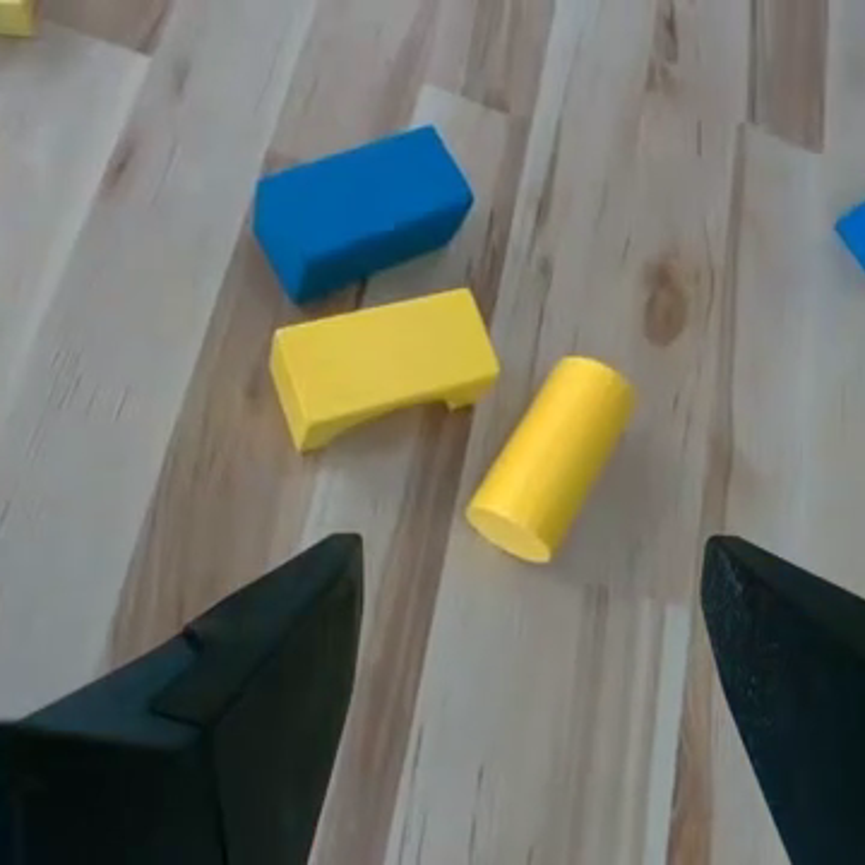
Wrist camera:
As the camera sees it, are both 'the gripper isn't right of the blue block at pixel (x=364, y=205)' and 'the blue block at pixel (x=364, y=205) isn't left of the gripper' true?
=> no
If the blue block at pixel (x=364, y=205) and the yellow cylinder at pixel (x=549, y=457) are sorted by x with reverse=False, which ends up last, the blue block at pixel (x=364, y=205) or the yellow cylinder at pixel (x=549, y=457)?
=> the yellow cylinder
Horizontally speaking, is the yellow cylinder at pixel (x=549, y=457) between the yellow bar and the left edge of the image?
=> no
